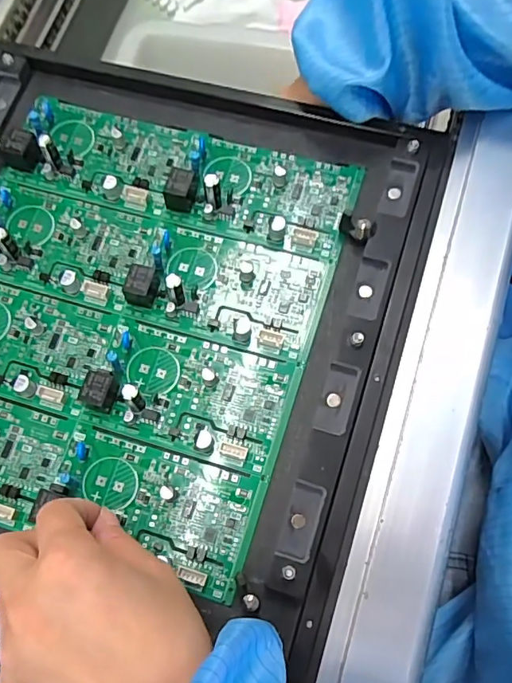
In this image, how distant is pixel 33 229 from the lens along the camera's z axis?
331 millimetres

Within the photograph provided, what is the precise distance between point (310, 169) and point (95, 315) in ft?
0.547

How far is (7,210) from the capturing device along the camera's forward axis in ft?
1.103

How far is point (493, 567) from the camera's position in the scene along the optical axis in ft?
0.804

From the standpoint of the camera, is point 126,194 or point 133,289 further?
point 126,194

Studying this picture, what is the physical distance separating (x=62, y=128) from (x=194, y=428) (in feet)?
0.759

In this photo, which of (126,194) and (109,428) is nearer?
(109,428)

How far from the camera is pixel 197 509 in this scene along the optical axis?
252 millimetres

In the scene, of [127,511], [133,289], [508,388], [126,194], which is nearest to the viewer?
[127,511]

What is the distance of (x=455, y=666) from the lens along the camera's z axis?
29.1 cm

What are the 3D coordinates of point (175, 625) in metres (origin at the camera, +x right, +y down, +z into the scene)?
(-0.032, 0.113, 0.167)

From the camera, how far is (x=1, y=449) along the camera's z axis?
26.4cm

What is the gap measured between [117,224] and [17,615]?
0.247 meters

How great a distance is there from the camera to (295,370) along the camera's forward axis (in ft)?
0.950

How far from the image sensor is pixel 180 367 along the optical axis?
0.954 ft

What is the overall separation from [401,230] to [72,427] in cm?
22.7

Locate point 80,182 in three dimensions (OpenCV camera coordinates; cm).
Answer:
(-11.9, -9.5, 34.9)

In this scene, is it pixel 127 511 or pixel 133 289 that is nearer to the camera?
pixel 127 511

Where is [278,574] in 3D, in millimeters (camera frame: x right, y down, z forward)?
(10, 121, 228)

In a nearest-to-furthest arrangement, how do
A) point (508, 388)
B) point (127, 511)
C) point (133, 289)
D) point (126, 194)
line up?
point (127, 511) < point (133, 289) < point (126, 194) < point (508, 388)

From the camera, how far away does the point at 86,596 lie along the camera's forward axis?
0.521ft

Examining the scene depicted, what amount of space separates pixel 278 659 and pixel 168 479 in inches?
4.64

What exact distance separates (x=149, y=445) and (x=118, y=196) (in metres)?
0.169
